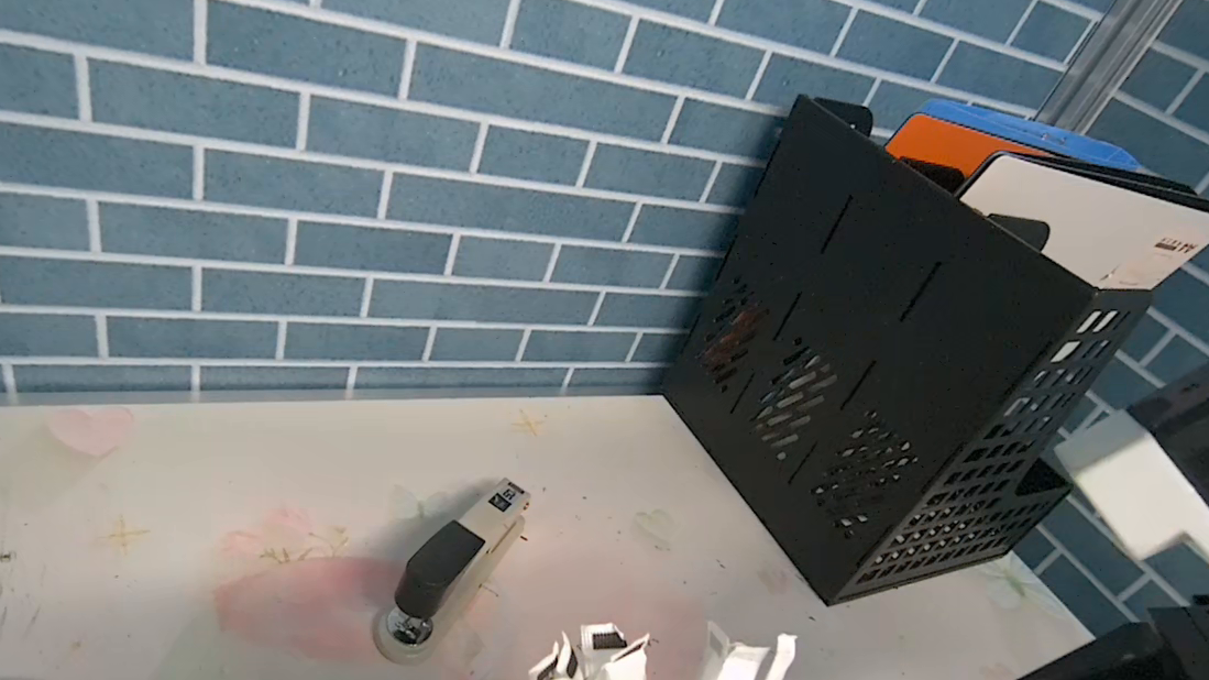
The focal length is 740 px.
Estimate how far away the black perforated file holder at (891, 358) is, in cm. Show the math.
Real size: about 27.2 cm
Edge pixels: (801, 573), (972, 210)
Size in the image = sqrt((972 - 801)^2 + (573 - 210)^2) = 401 px
Distance from the camera = focal length * real size / size in the image = 740 * 27.2 / 401 = 50.2 cm
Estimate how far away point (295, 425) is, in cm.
55.7
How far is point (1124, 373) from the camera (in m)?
0.67
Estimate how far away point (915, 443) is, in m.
0.50
